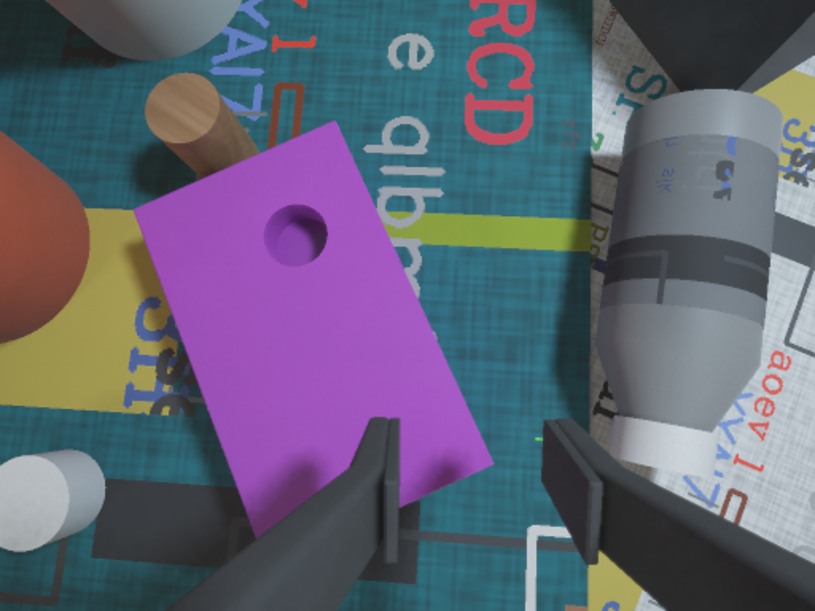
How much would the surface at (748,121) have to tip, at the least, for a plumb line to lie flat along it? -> 79°
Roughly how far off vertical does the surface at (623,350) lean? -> 27°
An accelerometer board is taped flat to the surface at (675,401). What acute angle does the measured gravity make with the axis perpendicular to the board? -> 29°
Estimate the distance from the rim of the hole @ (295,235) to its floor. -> 0.6 in
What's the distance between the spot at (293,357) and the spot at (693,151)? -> 5.4 in
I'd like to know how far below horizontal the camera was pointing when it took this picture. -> 80°
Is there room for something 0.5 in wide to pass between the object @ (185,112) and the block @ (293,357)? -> Nope
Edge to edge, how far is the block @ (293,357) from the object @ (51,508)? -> 2.3 in
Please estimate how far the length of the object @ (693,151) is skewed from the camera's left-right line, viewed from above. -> 79°
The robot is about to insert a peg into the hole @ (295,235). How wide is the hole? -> 0.8 in
